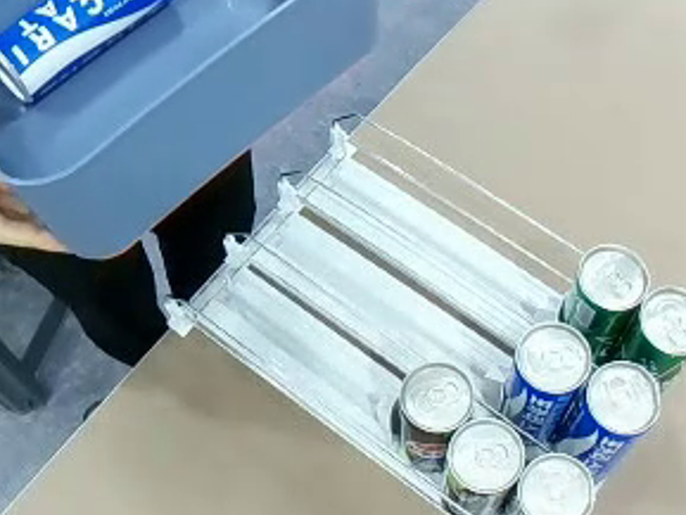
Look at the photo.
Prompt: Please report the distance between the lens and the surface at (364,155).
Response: 81.5 centimetres.

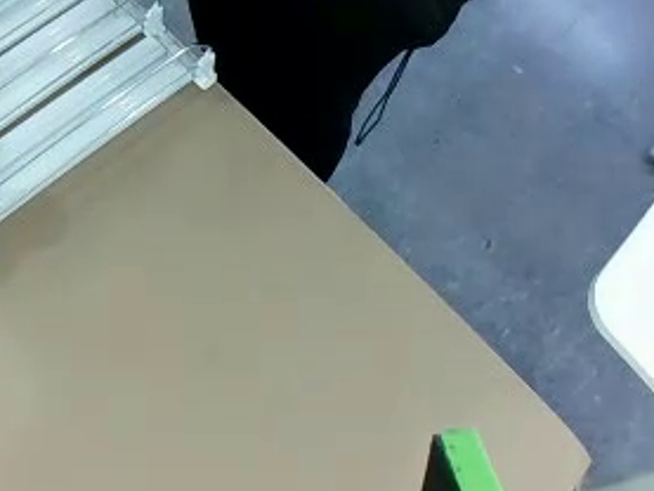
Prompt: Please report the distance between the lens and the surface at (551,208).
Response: 193.5 centimetres.

